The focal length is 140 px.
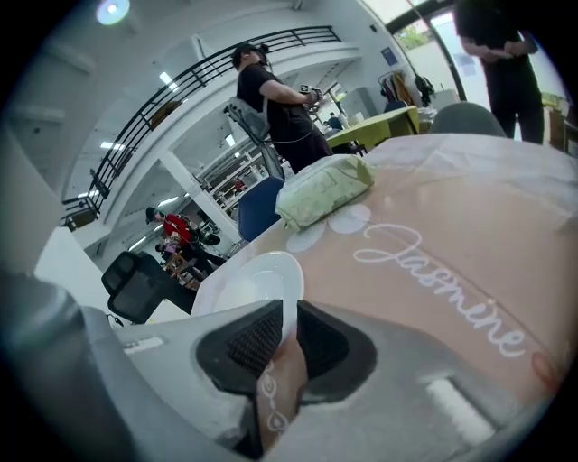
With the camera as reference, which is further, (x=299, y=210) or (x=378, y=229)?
(x=299, y=210)

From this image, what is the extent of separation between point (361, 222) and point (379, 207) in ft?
0.104

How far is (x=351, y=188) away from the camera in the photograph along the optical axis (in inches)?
7.12

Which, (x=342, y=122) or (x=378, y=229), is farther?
(x=342, y=122)

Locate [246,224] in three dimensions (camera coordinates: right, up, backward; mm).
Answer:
(-240, 43, -727)

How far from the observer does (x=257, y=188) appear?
729 mm

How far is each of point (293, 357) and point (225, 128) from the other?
4.198m

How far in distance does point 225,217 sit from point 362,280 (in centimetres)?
276.9

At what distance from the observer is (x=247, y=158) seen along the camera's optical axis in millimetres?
2432

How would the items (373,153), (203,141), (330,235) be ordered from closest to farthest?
(330,235)
(373,153)
(203,141)

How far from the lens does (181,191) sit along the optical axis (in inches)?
135.93

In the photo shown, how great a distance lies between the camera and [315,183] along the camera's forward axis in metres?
0.177

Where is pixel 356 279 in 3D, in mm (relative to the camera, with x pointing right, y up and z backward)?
(57, -41, -108)

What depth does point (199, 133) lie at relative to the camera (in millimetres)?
2136

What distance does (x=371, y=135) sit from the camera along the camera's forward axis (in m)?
1.001

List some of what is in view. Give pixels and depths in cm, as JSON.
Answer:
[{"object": "plate", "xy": [263, 275], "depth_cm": 18.2}]

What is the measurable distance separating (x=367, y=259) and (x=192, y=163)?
13.138ft

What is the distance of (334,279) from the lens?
0.121 meters
